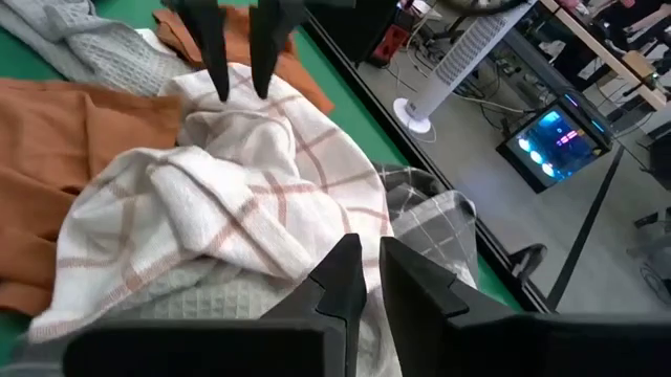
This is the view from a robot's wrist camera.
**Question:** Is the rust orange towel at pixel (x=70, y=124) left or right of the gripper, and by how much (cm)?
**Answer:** About 22.8 cm left, I think.

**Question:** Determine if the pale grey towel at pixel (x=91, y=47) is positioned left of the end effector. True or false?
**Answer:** true

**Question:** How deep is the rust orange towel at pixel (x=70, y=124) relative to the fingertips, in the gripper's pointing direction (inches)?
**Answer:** Roughly 6.8 in ahead of the tips.

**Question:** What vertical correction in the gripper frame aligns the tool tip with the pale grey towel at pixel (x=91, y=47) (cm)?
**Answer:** Go 7.0 cm up.

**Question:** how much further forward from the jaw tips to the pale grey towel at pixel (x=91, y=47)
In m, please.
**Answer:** 0.261 m forward.

